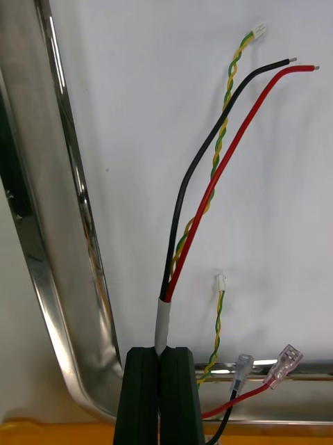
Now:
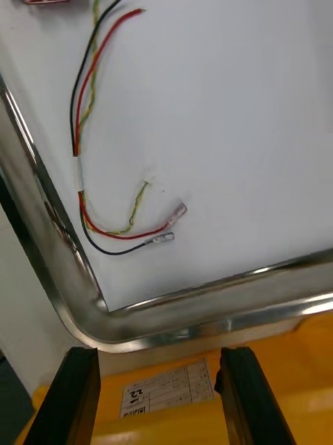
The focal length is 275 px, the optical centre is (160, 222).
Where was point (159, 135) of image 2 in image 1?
[259, 184]
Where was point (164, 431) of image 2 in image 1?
out of view
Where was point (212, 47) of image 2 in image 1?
out of view
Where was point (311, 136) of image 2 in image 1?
out of view
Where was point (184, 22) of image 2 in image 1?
out of view
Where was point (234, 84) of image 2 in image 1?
out of view
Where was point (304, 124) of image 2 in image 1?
out of view
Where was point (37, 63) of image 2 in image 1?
[115, 33]
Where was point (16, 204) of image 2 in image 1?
[43, 239]
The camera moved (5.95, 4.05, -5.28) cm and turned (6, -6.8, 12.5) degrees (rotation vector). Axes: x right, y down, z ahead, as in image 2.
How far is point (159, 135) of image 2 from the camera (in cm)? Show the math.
Same point in image 1: (259, 184)
Lens distortion: small
With the camera's turn undone = (259, 184) rotated by (-6, 6.8, -12.5) degrees = (288, 187)
Parallax in x = 288 - 159 = 129 px
Pixels from centre = 288 - 160 = 128 px
Depth = (focal length × move right - pixels from centre × move ahead) / parallax = (275 × 5.95 - 128 × (-5.28)) / 129 = (1636.25 - (-675.84)) / 129 = 2312.09 / 129 = 17.9 cm
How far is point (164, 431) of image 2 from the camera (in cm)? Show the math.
Same point in image 1: out of view, so can't triangulate
Depth by eye ≈ 16.8 cm
